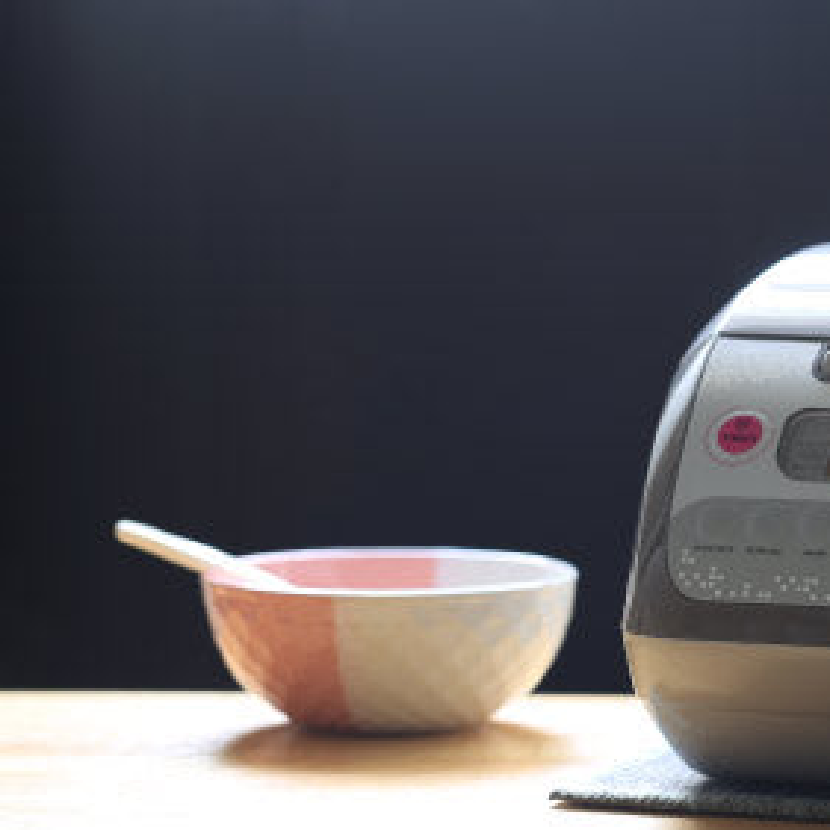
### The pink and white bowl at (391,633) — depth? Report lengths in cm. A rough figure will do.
About 189 centimetres.

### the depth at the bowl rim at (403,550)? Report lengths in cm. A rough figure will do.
About 206 centimetres.

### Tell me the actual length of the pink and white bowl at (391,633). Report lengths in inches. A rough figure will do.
About 7 inches.

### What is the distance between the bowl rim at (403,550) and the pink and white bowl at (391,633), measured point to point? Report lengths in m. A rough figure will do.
About 0.17 metres.

